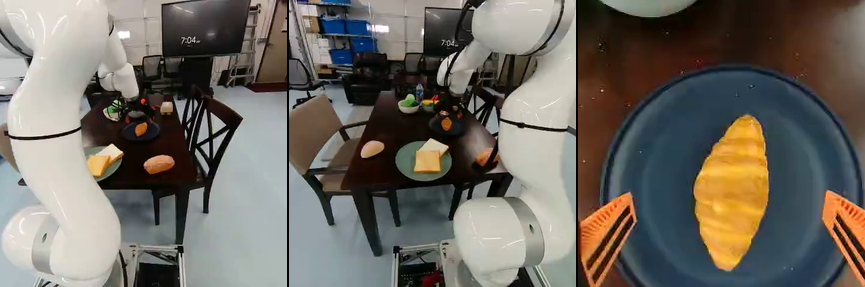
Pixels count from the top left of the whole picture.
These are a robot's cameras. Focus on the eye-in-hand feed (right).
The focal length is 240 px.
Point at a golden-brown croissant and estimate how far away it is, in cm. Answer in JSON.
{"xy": [732, 191], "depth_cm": 20.4}
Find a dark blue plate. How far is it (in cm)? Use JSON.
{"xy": [658, 147], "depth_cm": 24.7}
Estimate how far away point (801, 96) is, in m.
0.24
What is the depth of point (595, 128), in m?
0.26
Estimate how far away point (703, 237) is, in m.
0.21
